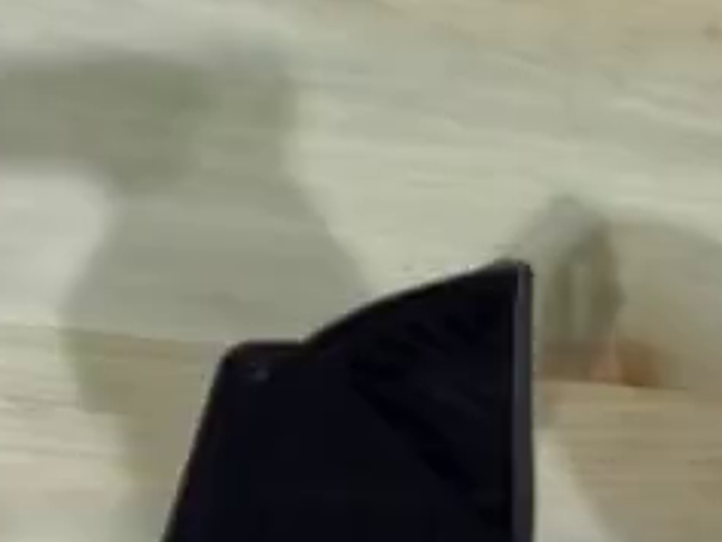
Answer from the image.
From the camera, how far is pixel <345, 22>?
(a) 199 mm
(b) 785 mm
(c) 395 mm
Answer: (c)
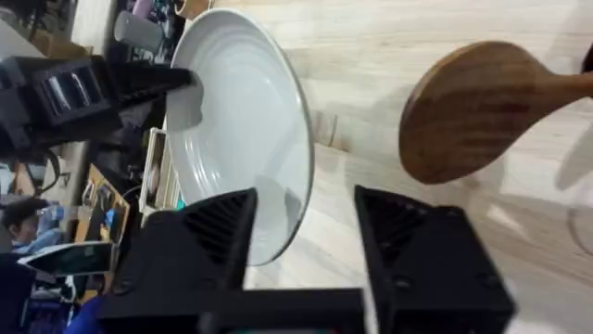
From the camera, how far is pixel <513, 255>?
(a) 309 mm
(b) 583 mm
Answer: (a)
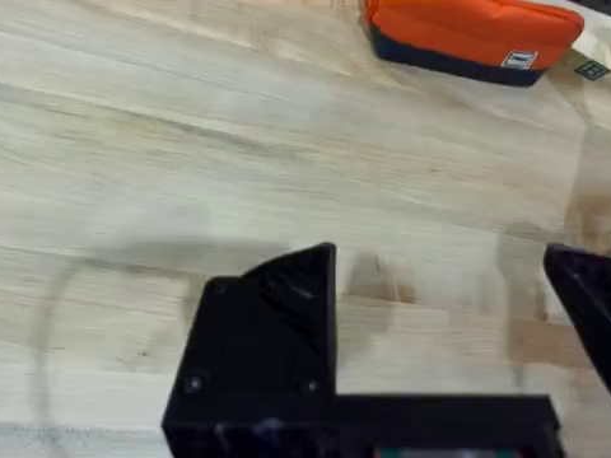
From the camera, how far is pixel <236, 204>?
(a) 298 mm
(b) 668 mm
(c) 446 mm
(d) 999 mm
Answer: (c)
